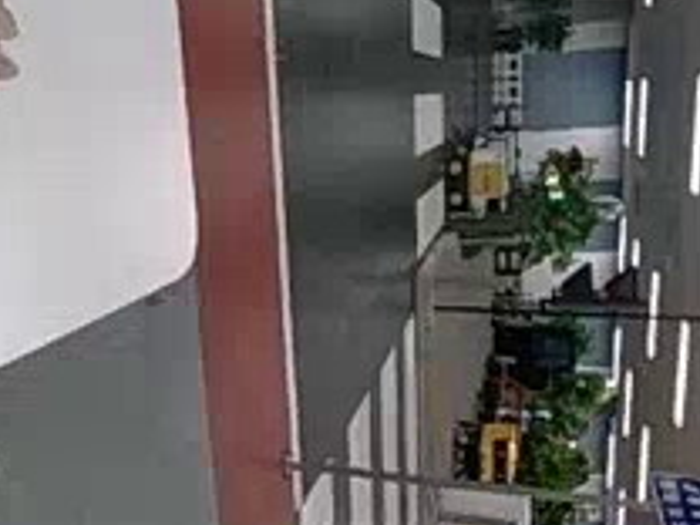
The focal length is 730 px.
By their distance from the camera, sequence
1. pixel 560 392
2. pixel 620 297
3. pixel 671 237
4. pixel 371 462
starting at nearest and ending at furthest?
pixel 371 462
pixel 620 297
pixel 671 237
pixel 560 392

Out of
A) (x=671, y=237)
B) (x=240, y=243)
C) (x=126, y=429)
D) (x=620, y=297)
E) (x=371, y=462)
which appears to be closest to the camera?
(x=126, y=429)

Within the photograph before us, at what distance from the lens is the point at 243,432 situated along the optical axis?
2868 millimetres

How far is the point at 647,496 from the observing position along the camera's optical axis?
10.862 metres

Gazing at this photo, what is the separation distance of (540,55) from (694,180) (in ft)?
24.128

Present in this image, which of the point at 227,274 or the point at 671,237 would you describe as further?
the point at 671,237

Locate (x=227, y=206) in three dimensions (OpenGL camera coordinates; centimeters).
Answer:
(-45.9, 20.4, -267.1)

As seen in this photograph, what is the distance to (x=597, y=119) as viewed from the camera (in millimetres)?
15227

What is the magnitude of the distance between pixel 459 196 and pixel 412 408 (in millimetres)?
3369

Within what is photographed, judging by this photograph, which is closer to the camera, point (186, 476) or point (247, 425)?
point (186, 476)

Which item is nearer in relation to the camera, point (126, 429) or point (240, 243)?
point (126, 429)

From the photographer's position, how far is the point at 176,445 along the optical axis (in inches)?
90.55

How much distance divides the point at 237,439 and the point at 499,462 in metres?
7.113

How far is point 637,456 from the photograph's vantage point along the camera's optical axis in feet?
38.980

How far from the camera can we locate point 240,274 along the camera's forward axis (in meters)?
2.824

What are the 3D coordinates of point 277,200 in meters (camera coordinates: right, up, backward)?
(-0.329, 0.274, -3.229)

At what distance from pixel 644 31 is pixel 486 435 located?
7.468m

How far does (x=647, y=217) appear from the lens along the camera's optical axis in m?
11.946

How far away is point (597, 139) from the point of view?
50.196 ft

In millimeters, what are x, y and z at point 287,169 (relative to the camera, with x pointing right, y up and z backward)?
(-297, 425, -3372)

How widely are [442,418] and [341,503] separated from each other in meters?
4.362

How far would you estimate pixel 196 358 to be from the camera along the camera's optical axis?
96.20 inches

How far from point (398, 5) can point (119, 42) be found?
5.924 m
